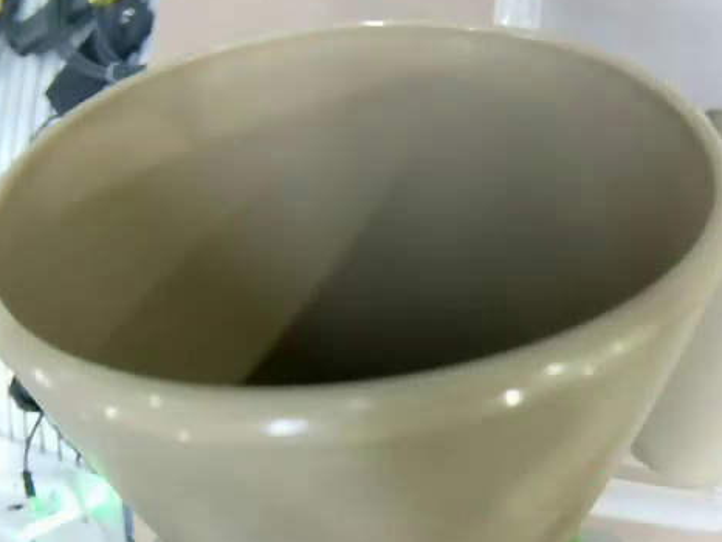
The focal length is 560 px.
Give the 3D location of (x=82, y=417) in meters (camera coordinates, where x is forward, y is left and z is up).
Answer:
(0.046, 0.025, -0.013)

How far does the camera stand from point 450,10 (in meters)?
0.293

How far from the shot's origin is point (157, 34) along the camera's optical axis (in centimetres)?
34.0

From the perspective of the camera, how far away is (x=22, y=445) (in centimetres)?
56.3

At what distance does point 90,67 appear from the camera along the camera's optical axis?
0.484 metres

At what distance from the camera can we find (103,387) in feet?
0.149

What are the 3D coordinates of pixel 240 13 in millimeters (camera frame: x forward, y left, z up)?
(325, 76, 163)

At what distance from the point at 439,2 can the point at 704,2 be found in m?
0.156

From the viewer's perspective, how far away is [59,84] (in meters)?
0.520

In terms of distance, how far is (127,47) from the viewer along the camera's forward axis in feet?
1.612

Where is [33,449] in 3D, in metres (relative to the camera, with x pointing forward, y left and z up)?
(0.561, 0.390, -0.202)

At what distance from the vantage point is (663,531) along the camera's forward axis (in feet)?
0.881

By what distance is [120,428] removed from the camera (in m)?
0.045
